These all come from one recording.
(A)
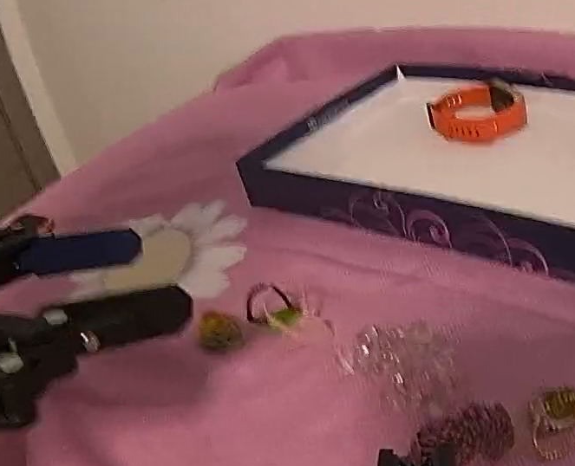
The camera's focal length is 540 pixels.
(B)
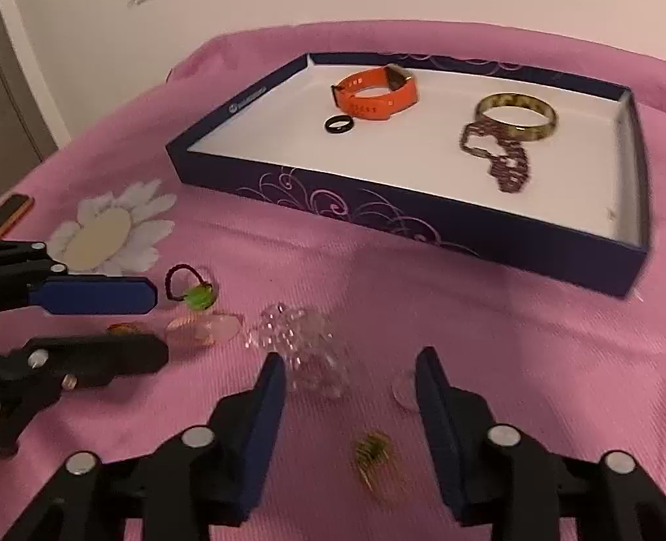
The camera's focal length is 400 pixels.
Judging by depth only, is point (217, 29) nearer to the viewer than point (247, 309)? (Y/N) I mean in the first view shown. N.
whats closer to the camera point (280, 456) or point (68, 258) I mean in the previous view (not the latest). Point (280, 456).
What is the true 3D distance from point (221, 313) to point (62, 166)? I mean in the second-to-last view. Approx. 1.343 m.
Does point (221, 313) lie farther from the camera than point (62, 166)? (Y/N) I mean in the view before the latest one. N.
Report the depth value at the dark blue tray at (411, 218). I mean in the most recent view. Approx. 0.186 m.
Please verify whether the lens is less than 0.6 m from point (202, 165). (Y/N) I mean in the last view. Y.
